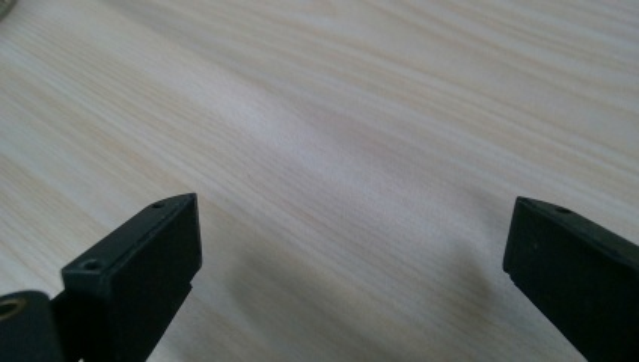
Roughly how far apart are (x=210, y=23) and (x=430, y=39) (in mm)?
101

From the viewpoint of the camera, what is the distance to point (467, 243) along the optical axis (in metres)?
0.111

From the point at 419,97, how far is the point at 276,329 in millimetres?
102

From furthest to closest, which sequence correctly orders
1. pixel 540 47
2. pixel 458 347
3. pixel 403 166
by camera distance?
pixel 540 47 → pixel 403 166 → pixel 458 347

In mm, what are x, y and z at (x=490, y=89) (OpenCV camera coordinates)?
(71, -37, 134)

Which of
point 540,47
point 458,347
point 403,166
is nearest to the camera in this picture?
point 458,347

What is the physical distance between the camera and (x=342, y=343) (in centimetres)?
10.0

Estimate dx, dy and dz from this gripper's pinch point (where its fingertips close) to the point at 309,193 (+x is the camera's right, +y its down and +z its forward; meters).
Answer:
(-0.012, -0.002, 0.006)

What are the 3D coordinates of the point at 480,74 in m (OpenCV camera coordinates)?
(0.068, -0.045, 0.137)

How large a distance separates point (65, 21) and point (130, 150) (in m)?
0.085

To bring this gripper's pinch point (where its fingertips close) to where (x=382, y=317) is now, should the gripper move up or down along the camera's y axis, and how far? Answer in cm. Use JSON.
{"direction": "down", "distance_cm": 3.7}

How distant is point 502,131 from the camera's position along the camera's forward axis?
127mm

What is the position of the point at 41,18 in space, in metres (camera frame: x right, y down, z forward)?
(-0.134, -0.078, 0.157)

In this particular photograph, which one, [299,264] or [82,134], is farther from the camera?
[82,134]

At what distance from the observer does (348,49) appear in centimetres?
14.4

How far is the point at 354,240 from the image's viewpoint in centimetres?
11.2

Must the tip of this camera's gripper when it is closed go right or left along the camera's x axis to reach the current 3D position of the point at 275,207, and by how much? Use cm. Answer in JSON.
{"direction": "left", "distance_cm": 2.4}

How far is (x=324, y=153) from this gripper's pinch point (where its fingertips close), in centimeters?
2.2

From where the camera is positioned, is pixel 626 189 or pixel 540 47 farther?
pixel 540 47

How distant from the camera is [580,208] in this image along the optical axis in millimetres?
115

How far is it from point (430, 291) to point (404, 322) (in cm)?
1.3

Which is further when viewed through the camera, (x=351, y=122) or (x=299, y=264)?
(x=351, y=122)

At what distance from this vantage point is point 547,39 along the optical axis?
0.144 metres

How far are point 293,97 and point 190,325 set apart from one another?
91mm

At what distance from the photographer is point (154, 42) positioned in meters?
0.149

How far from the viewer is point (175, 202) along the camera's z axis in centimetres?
7.8
